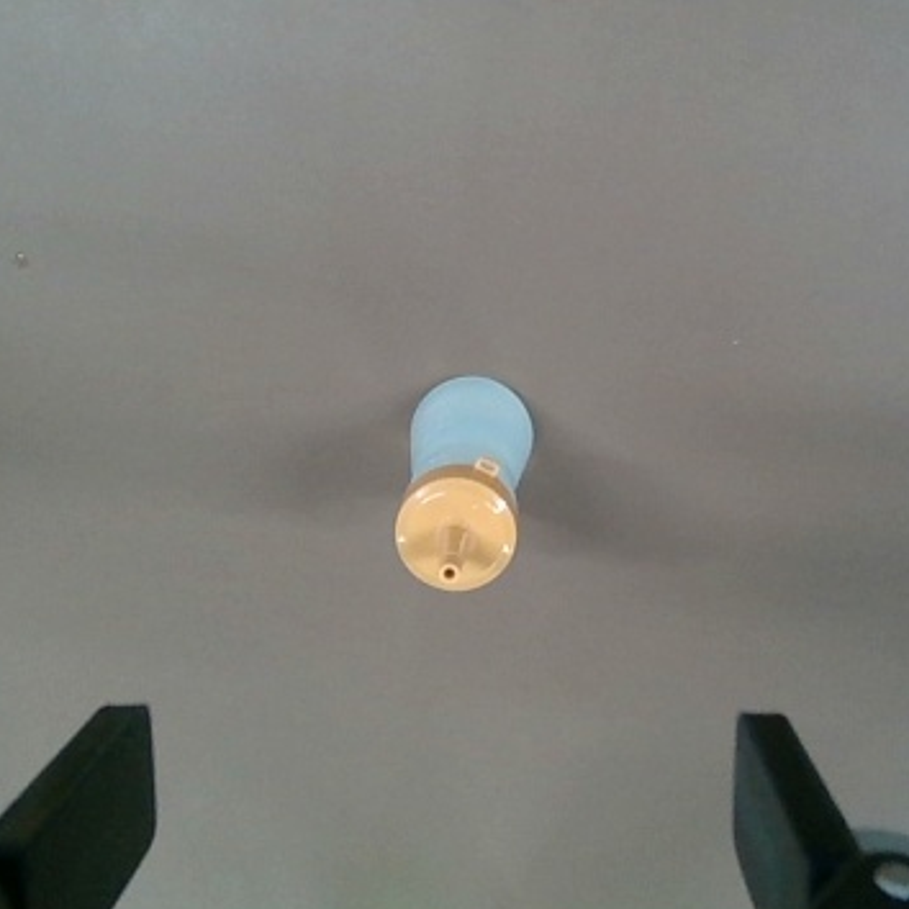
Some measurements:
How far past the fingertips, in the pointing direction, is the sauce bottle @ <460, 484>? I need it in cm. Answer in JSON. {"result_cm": 26.3}
